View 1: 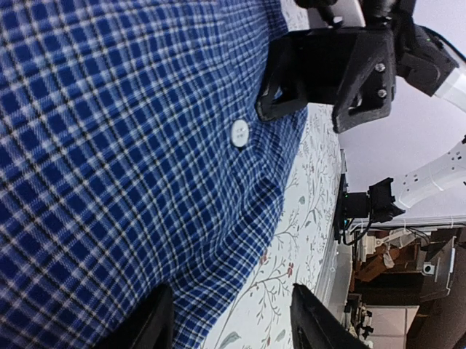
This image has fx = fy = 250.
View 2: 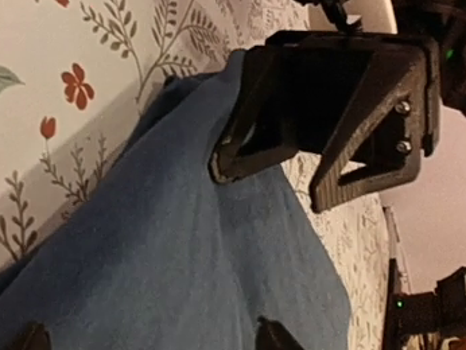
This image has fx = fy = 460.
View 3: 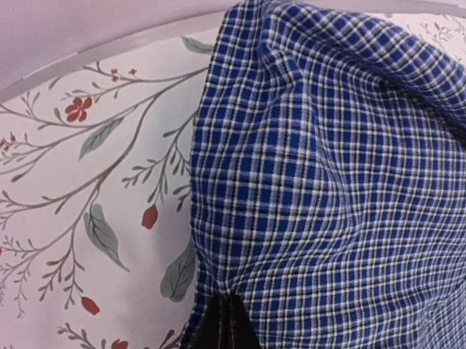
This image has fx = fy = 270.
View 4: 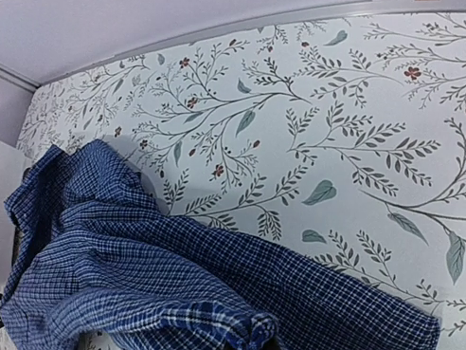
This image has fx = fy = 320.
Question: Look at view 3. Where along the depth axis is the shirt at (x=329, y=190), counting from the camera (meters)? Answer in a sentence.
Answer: The shirt at (x=329, y=190) appears at a camera distance of 0.093 m.

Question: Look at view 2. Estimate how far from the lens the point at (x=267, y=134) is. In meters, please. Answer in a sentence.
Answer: Relative to the camera, the point at (x=267, y=134) sits at a depth of 0.252 m.

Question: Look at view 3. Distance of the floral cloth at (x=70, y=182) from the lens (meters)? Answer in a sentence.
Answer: The range from the camera to the floral cloth at (x=70, y=182) is 0.113 m.

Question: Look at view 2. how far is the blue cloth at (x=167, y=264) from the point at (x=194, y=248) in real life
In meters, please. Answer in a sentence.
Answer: distance from the point at (x=194, y=248) to the blue cloth at (x=167, y=264) is roughly 0.022 m

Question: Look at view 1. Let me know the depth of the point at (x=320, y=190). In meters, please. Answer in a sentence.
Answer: The distance from the camera to the point at (x=320, y=190) is 0.375 m.

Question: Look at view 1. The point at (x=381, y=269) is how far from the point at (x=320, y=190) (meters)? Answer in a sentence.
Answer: The distance of the point at (x=320, y=190) from the point at (x=381, y=269) is about 4.765 m.

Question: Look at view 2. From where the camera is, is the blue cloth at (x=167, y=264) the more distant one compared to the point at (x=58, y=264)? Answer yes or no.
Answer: Yes.

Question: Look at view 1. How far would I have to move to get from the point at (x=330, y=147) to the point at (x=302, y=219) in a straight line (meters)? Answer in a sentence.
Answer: The segment joining the point at (x=330, y=147) and the point at (x=302, y=219) has a length of 0.270 m.

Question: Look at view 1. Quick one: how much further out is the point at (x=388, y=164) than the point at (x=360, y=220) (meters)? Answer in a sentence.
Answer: The depth offset of the point at (x=388, y=164) relative to the point at (x=360, y=220) is 0.137 m.

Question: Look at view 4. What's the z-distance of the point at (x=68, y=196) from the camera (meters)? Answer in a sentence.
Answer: The picture puts the point at (x=68, y=196) at a depth of 0.446 m.

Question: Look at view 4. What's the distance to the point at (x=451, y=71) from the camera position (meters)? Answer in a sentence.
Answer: The z-distance from the camera to the point at (x=451, y=71) is 0.236 m.

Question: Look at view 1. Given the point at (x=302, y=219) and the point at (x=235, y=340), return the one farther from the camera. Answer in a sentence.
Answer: Ranking the point at (x=302, y=219) and the point at (x=235, y=340) by depth, the farther comes out as the point at (x=302, y=219).

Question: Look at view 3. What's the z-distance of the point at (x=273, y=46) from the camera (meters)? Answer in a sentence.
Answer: From the lens, the point at (x=273, y=46) is about 0.095 m away.

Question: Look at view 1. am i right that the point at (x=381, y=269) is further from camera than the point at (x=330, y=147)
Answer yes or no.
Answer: Yes.

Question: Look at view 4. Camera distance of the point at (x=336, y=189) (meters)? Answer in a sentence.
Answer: The z-distance from the camera to the point at (x=336, y=189) is 0.272 m.

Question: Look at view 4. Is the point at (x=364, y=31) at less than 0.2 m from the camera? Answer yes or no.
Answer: No.

